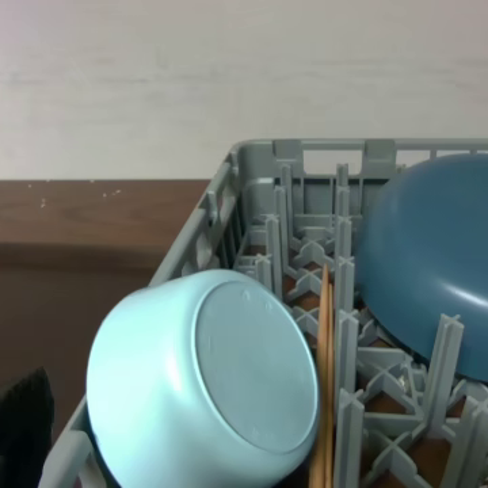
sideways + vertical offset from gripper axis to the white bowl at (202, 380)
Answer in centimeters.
It's 2.9 centimeters left and 4.9 centimeters down.
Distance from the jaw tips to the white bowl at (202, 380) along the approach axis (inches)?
The white bowl at (202, 380): 2.4 inches.
